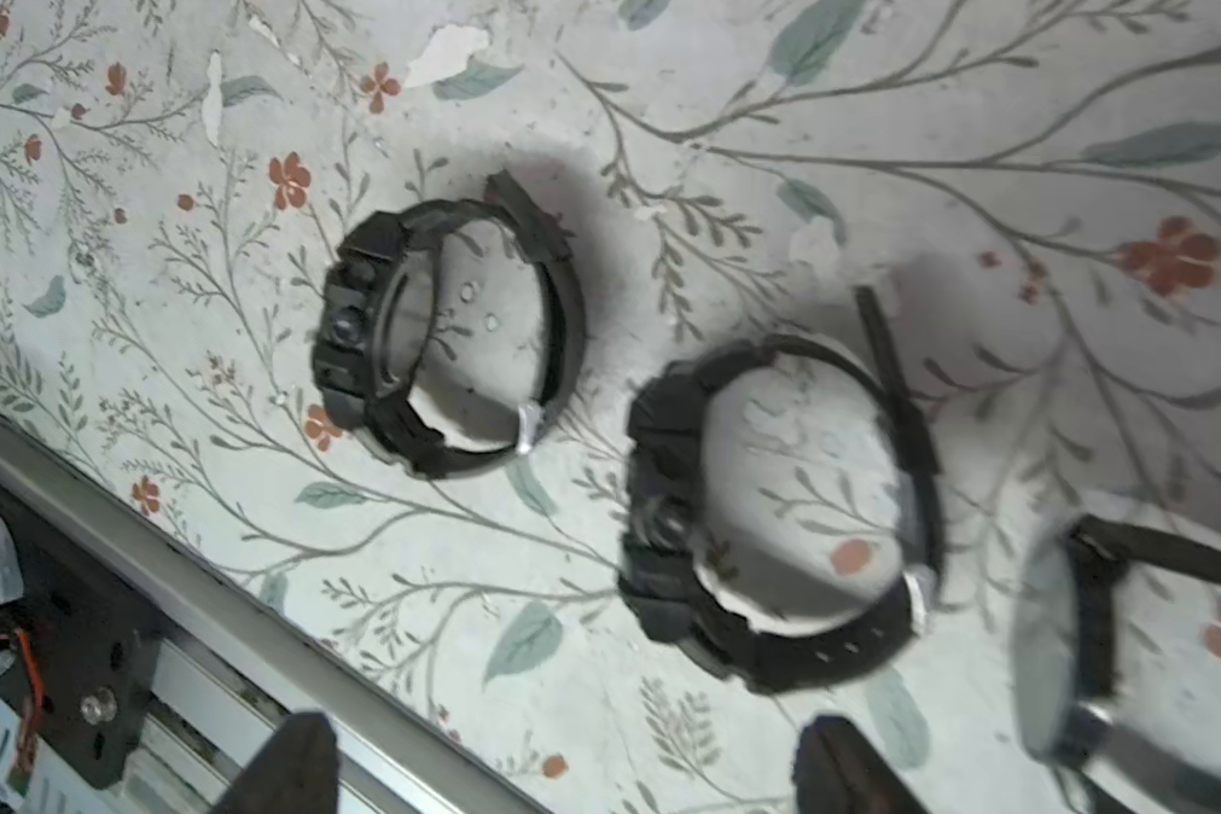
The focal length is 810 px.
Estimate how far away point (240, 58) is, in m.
0.28
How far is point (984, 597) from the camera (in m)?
0.18
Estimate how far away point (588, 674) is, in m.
0.22
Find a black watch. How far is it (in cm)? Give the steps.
Location: (781, 663)
Opposite edges: (711, 352), (842, 682)
Size in the image = √((842 − 711)² + (682 − 352)²) = 355 px
True size ≈ 7.2 cm
Depth = focal length × true size ÷ size in the image = 810 × 7.2 ÷ 355 = 16.4 cm
